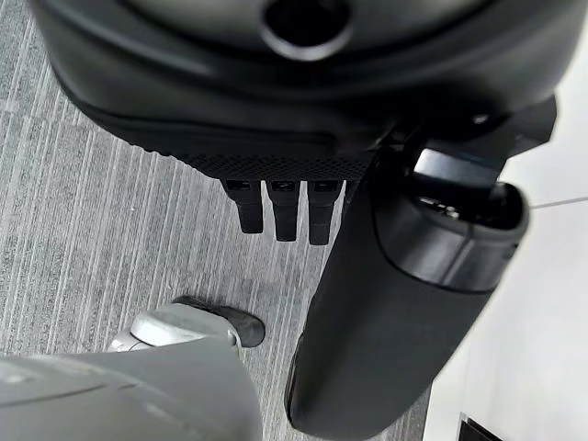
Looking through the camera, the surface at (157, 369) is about 0.165 m away.
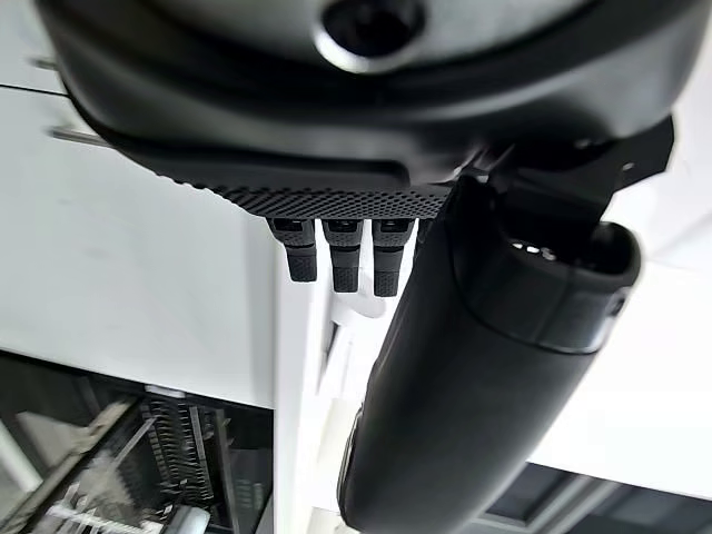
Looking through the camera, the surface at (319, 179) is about 0.066 m away.
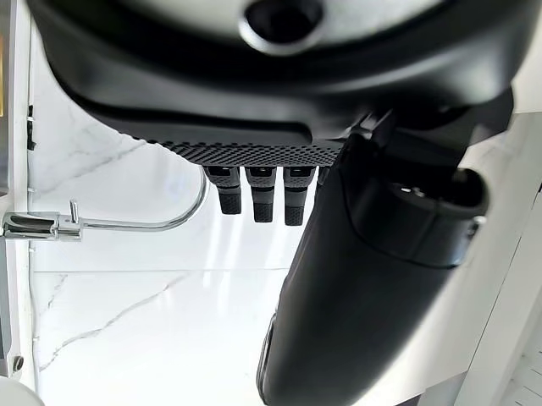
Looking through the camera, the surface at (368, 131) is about 0.062 m away.
